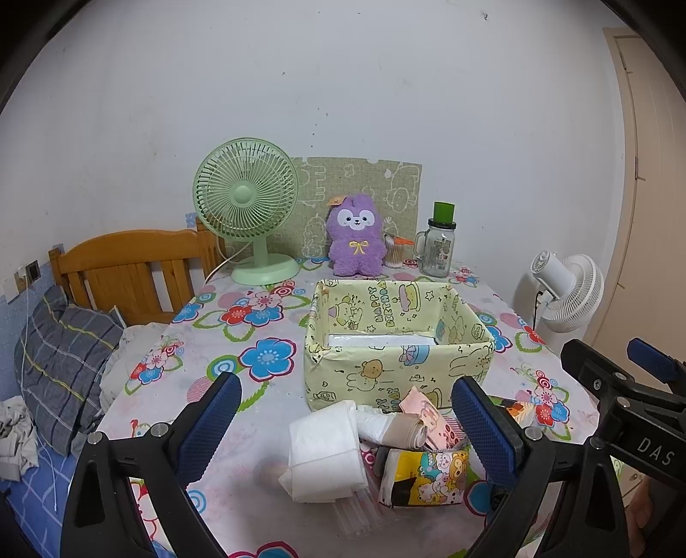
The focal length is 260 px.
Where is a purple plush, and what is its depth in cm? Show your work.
Pixel: (354, 234)
Edges: (331, 238), (382, 233)
Apparent size = √((382 - 331)² + (238 - 233)²) = 51 px
Physical size ≈ 12.6 cm
Depth = focal length × physical size / apparent size = 260 × 12.6 / 51 = 64.2 cm
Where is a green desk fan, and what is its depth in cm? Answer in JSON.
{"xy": [248, 209], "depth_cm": 45.9}
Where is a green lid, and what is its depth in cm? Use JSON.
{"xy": [443, 212], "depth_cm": 57.7}
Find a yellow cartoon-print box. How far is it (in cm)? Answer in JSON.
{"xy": [397, 368], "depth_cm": 24.1}
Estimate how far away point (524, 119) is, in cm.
55.9
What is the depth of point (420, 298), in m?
0.373
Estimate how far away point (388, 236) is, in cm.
69.5
